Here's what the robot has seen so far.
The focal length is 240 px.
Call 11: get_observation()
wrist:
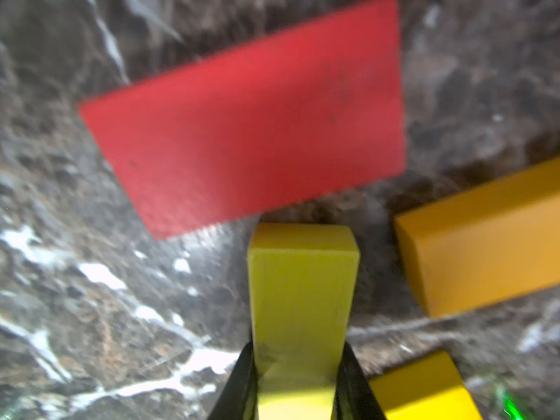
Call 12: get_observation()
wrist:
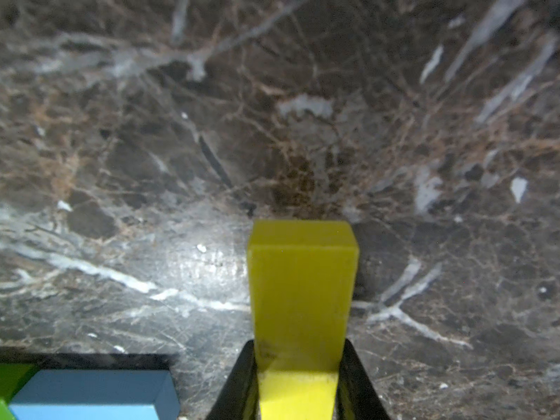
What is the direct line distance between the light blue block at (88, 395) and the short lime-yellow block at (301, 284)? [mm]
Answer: The Euclidean distance from the light blue block at (88, 395) to the short lime-yellow block at (301, 284) measures 111 millimetres.
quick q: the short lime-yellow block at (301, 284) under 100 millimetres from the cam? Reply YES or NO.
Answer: YES
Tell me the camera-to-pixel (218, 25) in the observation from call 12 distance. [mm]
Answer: The z-distance from the camera to pixel (218, 25) in the observation from call 12 is 63 millimetres.
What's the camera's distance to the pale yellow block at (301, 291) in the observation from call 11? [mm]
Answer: The range from the camera to the pale yellow block at (301, 291) in the observation from call 11 is 65 millimetres.
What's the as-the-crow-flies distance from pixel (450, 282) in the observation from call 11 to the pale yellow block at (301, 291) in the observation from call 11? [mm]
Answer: Taking depth into account, pixel (450, 282) in the observation from call 11 and the pale yellow block at (301, 291) in the observation from call 11 are 41 millimetres apart.
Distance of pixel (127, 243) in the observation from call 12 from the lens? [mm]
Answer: Pixel (127, 243) in the observation from call 12 lies at roughly 89 millimetres from the camera.
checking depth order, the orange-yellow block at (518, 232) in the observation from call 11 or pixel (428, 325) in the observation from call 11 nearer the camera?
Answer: Comparing how far the orange-yellow block at (518, 232) in the observation from call 11 and pixel (428, 325) in the observation from call 11 are from the camera, the nearer is the orange-yellow block at (518, 232) in the observation from call 11.
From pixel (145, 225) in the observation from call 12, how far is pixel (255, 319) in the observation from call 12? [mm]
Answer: From pixel (145, 225) in the observation from call 12 to pixel (255, 319) in the observation from call 12 it is 49 millimetres.
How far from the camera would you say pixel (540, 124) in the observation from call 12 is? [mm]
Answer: Pixel (540, 124) in the observation from call 12 is at a depth of 67 millimetres.
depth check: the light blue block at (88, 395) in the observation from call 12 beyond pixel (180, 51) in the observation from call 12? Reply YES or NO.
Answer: YES
